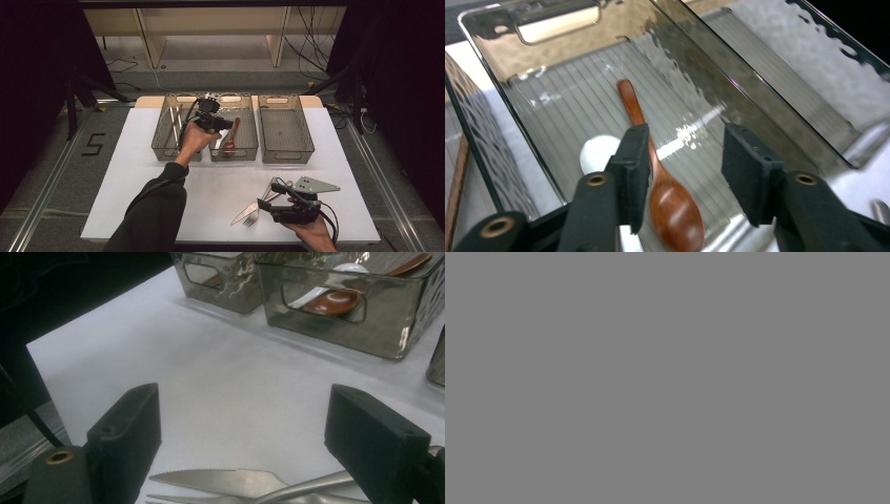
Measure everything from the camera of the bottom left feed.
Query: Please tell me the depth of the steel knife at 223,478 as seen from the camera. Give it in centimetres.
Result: around 18.9 cm
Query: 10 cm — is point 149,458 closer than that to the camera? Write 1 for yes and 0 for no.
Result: 1
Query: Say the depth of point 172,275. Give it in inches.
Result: around 20.9 in
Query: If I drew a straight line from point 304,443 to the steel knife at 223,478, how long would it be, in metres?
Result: around 0.065 m
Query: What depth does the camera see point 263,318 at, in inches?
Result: around 13.2 in
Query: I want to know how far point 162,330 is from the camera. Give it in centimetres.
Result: around 37.8 cm
